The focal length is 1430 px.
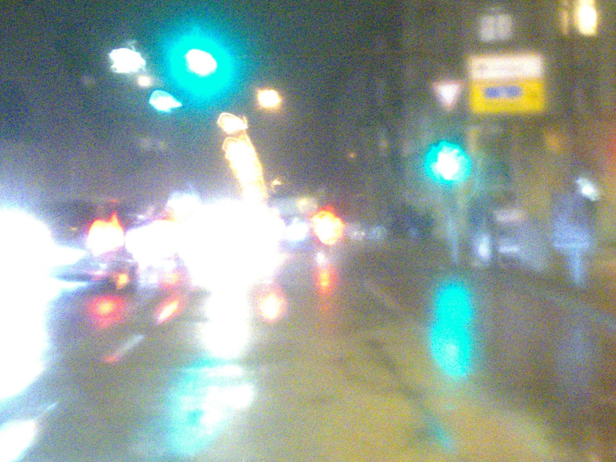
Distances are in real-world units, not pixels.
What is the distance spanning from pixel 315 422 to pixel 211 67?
28.9 m

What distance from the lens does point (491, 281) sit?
29.3m

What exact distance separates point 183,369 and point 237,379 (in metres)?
1.06

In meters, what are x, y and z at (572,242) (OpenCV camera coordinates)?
(4.34, 0.19, 23.28)

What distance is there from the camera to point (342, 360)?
14.2 m

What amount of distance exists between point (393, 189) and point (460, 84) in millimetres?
3109

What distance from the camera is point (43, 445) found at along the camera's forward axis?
9128mm

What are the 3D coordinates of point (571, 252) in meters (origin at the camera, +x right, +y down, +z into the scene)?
(4.32, 0.34, 23.27)

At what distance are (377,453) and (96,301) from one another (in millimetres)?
19121

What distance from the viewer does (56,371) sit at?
1353cm

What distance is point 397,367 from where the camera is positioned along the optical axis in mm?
13327

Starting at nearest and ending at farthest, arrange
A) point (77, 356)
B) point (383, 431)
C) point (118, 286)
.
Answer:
point (383, 431) → point (77, 356) → point (118, 286)

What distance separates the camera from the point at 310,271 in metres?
39.0

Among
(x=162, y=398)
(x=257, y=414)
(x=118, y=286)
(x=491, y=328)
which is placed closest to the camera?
(x=257, y=414)

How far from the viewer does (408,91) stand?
2938 cm

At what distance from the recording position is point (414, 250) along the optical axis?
35.8 metres

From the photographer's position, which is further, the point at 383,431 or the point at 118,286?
the point at 118,286

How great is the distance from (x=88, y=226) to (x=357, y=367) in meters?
14.6

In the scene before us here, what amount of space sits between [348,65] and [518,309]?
30.4 ft

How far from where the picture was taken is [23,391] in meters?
12.1

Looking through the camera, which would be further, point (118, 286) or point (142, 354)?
point (118, 286)

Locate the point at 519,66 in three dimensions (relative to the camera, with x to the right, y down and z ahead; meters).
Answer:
(4.34, -3.35, 29.19)
